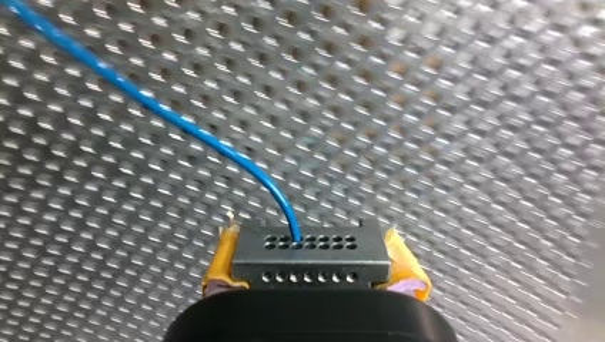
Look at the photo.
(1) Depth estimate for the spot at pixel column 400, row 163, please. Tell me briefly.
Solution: About 29.1 centimetres.
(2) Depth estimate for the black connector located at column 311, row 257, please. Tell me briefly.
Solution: About 12.1 centimetres.
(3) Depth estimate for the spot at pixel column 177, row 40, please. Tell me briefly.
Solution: About 25.0 centimetres.
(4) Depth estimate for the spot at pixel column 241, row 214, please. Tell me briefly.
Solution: About 31.5 centimetres.
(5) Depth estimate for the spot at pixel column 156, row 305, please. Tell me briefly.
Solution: About 36.2 centimetres.
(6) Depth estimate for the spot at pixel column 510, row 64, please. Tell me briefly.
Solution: About 25.6 centimetres.
